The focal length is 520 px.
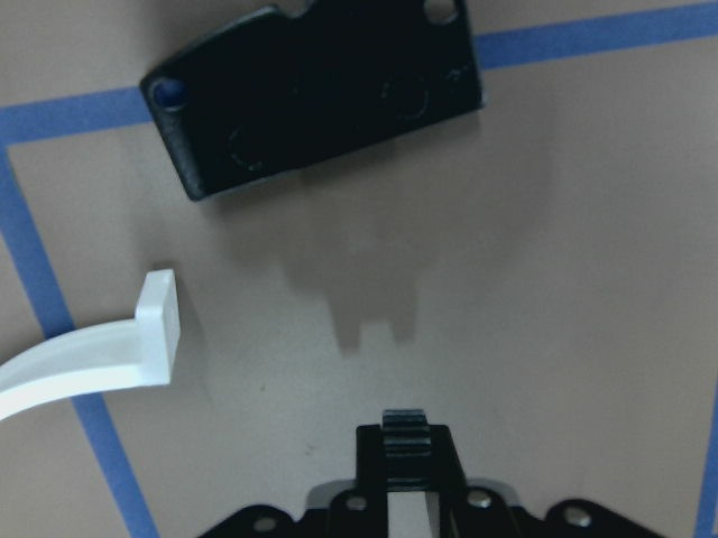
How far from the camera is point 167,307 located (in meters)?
0.148

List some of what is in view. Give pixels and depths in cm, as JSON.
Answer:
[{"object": "small toothed bearing gear", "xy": [406, 433], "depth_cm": 14.8}, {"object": "plate", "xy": [324, 95], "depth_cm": 13.9}]

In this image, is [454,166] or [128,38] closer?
[128,38]

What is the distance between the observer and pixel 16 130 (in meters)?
0.139

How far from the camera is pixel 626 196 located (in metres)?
0.178

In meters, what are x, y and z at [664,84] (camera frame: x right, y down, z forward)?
(0.096, -0.059, 0.165)

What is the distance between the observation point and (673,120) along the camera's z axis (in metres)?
0.170

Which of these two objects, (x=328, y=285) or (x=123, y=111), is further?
(x=328, y=285)

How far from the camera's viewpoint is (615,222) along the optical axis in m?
0.181

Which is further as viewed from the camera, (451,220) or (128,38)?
(451,220)

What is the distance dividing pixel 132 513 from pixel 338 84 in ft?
0.560

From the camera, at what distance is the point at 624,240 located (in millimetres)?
184

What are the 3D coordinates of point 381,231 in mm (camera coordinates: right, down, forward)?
(6, -12, 167)

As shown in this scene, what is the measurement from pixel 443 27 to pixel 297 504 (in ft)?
0.585

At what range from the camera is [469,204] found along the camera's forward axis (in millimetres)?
169

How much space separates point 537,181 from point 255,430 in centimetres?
13.2

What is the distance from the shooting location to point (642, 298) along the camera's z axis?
0.195 m

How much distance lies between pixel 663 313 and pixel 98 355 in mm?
199
